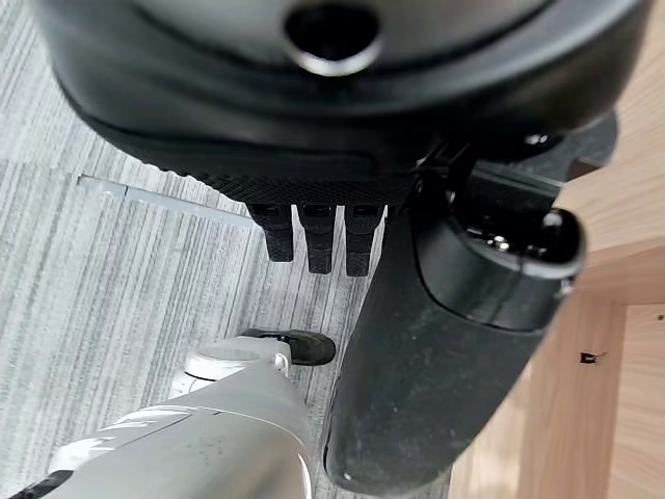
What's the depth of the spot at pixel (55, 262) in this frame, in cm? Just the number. 53.7
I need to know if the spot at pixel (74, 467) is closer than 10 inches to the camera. Yes
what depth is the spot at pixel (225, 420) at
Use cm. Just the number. 18.3
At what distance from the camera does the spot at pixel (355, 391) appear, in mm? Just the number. 69
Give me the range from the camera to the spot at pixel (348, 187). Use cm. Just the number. 8.0
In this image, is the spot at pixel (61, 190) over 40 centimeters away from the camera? Yes
